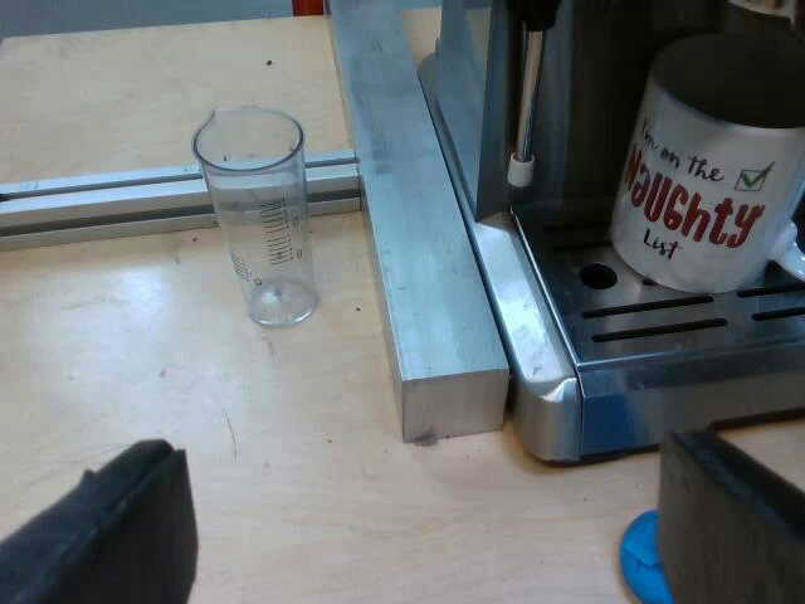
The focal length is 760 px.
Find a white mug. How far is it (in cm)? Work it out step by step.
Position in the image: (712, 189)
Opposite edges: (684, 291), (751, 34)
Size in the image = √((751 - 684)² + (291 - 34)²) = 266 px
Real size ≈ 12.0 cm
Depth = focal length × real size / size in the image = 760 × 12.0 / 266 = 34.3 cm
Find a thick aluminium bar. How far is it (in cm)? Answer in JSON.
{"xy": [415, 239], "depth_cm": 41.2}
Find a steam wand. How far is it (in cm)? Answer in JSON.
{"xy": [526, 107], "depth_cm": 36.6}
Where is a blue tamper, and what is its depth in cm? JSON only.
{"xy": [648, 559], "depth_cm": 32.7}
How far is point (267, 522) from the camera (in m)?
0.36
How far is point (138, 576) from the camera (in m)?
0.10
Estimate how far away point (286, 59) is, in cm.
64.1
